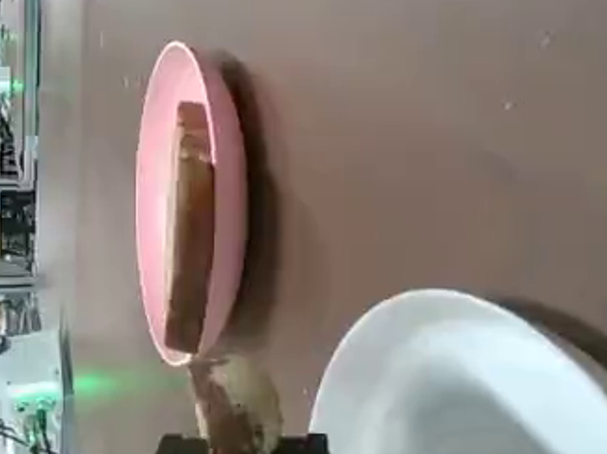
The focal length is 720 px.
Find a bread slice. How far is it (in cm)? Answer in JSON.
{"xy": [192, 183], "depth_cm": 34.2}
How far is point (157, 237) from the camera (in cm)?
52.3
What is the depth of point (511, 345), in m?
0.19
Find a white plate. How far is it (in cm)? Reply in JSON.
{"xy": [485, 440], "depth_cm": 20.8}
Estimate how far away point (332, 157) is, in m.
0.30
